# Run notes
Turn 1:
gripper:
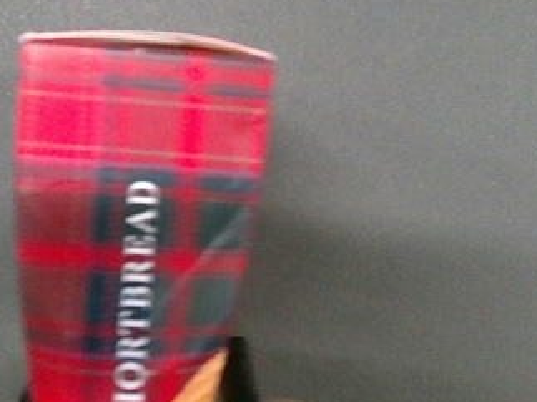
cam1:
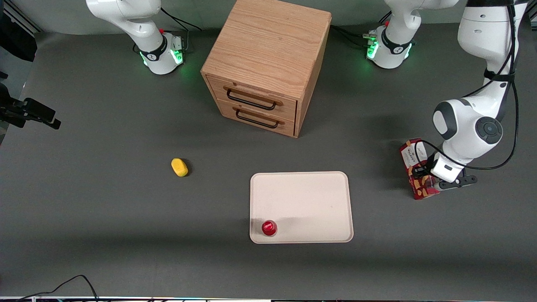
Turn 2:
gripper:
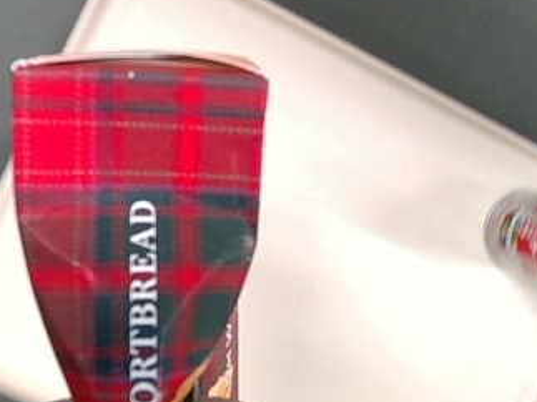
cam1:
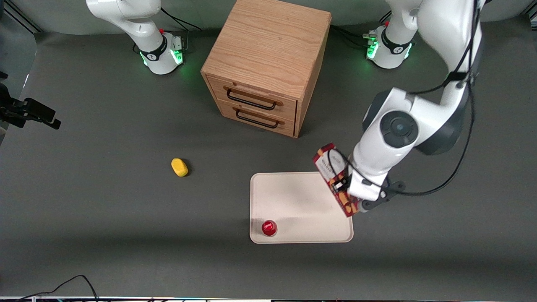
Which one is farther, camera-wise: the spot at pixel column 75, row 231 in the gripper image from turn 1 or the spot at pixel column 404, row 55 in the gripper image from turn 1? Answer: spot at pixel column 404, row 55 in the gripper image from turn 1
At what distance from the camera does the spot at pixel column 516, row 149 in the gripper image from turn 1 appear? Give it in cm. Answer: 21.7
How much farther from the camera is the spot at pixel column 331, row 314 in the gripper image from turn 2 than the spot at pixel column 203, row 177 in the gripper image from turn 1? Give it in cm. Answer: 29.5
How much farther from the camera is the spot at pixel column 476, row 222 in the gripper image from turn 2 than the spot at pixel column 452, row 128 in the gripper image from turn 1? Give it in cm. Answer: 20.7
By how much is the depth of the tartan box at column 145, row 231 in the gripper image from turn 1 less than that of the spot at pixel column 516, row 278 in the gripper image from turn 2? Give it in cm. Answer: 31.7
